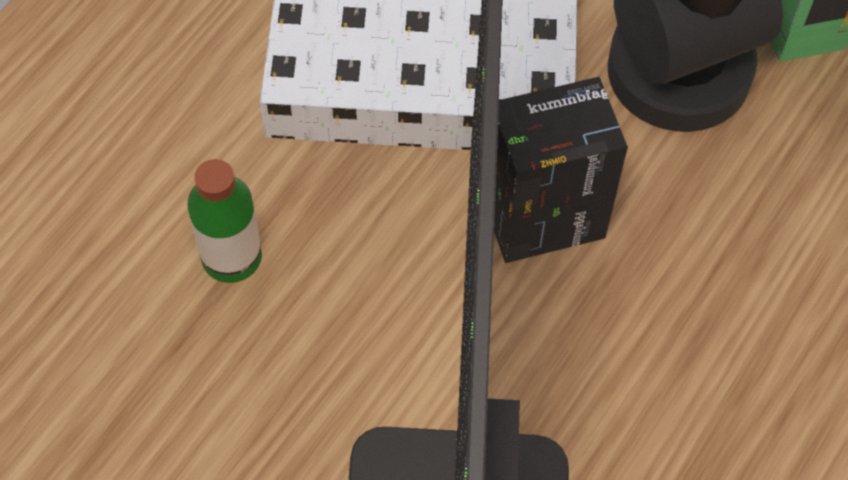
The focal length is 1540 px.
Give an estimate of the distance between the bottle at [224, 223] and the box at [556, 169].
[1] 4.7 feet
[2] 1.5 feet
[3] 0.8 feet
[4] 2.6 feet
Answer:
3
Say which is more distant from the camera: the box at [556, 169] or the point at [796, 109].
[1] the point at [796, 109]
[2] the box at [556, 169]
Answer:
1
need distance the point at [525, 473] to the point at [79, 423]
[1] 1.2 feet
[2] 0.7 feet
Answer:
1
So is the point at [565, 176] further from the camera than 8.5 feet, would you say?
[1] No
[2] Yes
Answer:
1
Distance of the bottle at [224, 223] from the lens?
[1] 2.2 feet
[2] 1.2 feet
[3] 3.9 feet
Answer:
3
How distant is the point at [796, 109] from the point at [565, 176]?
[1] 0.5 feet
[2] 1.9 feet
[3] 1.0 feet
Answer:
3
